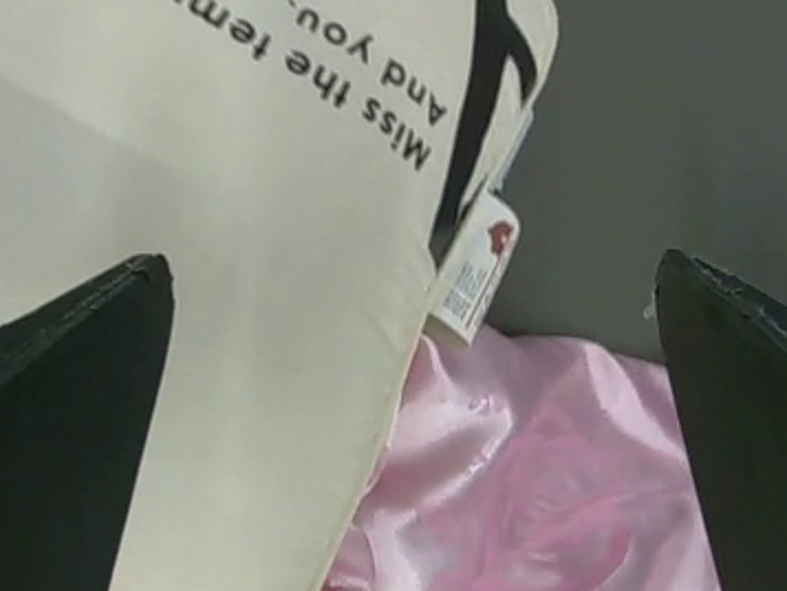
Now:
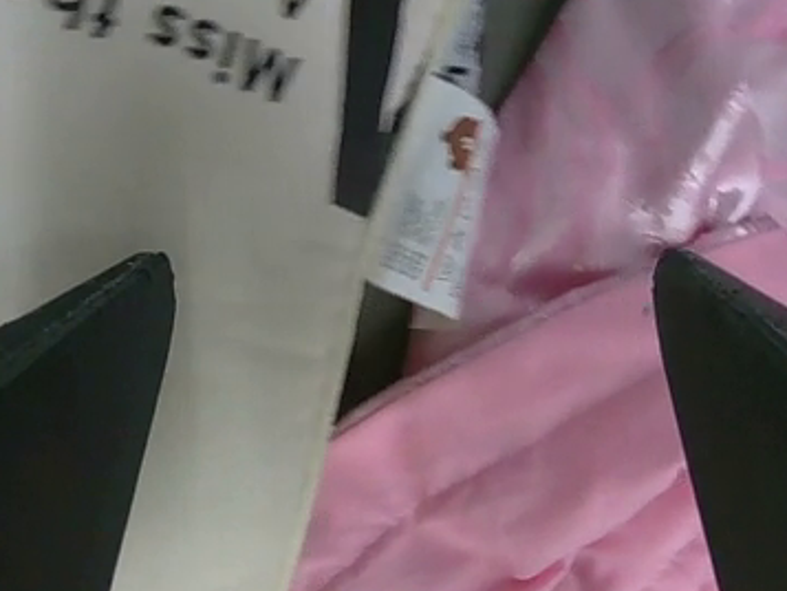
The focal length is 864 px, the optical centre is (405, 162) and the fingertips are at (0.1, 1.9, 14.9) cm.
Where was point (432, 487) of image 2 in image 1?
[433, 501]
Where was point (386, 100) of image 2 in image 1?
[465, 193]
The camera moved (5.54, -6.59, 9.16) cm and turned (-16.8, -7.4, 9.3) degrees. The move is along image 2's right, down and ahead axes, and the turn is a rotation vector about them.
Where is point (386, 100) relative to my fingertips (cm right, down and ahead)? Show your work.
Match in image 1: (465, 193)
Lens distortion: small
Corrected for the turn = (465, 193) rotated by (16.8, 7.4, -9.3) degrees = (566, -87)
Disparity in y = -87 − 100 = -187 px
Pixels from centre = -87 − 162 = -249 px
Depth = (focal length × move down − pixels from centre × move ahead) ÷ disparity = (864 × (-6.59) − (-249) × 9.16) ÷ (-187) = (-5693.76 − (-2280.84)) ÷ (-187) = -3412.92 ÷ (-187) = 18.3 cm
Right of the camera = (x − centre x) × depth ÷ focal length = (386 − 405) × 18.3 ÷ 864 = -0.4 cm
Down from the camera = (y − centre y) × depth ÷ focal length = (100 − 162) × 18.3 ÷ 864 = -1.3 cm
From the fingertips = (right, down, depth) − fingertips = (-0.4, -1.3, 18.3) − (0.1, 1.9, 14.9) = (-0.5, -3.2, 3.4) cm
Between the fingers? no
